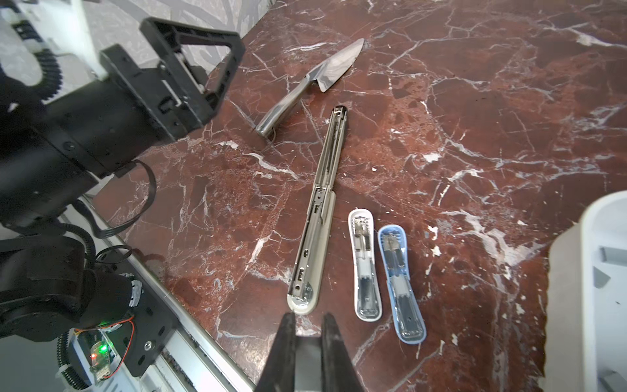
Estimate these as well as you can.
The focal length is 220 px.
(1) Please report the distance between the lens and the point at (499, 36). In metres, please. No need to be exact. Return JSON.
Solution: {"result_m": 0.37}
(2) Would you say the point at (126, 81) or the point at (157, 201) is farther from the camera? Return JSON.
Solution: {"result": "point at (157, 201)"}
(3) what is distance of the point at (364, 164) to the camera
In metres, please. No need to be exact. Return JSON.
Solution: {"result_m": 0.33}
